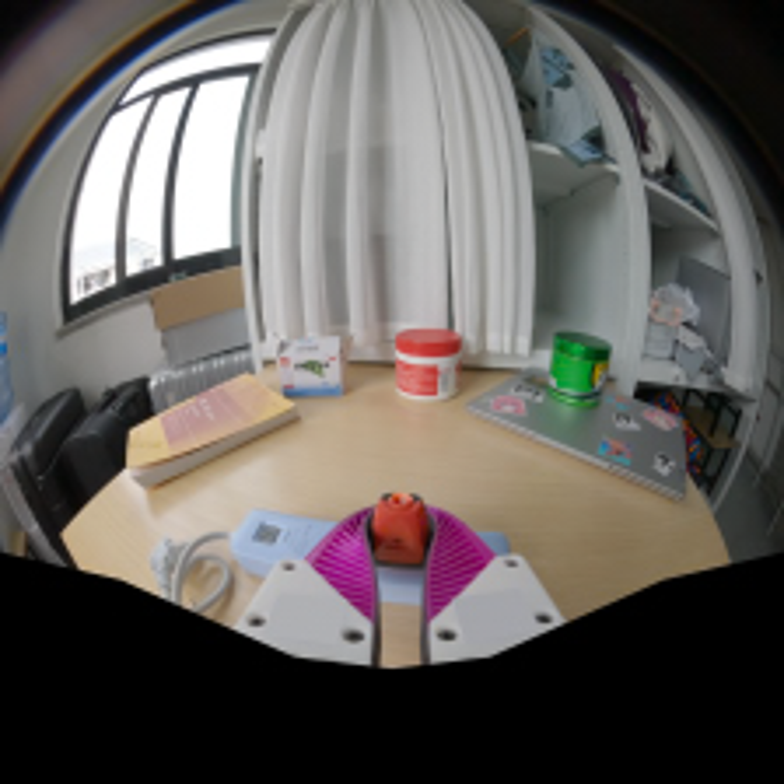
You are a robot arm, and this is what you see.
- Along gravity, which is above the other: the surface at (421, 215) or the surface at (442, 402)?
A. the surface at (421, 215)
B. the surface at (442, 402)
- A. the surface at (421, 215)
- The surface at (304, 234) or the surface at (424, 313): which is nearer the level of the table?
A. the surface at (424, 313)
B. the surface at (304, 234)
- A. the surface at (424, 313)
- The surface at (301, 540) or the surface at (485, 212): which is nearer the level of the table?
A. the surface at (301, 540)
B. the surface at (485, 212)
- A. the surface at (301, 540)
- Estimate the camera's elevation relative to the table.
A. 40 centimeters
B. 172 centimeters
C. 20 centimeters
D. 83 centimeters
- C. 20 centimeters
